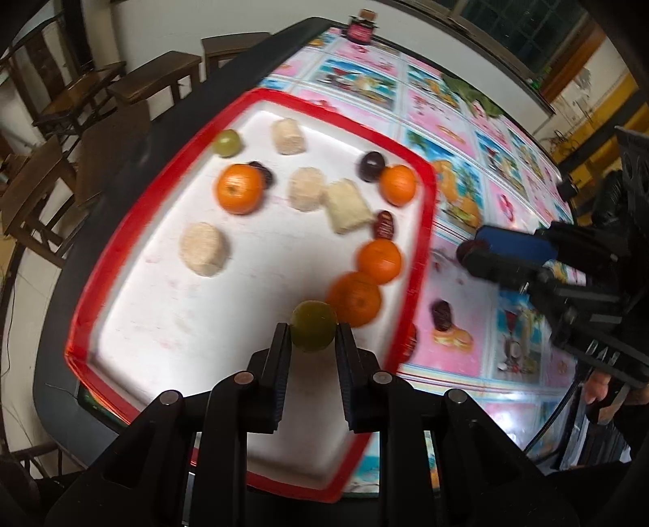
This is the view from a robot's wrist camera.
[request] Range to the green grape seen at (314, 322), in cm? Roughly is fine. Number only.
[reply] 11
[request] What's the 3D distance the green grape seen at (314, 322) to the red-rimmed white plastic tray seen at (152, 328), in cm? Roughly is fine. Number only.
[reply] 12
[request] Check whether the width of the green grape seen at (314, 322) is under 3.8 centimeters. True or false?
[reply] true
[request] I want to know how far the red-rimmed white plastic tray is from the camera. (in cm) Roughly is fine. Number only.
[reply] 14
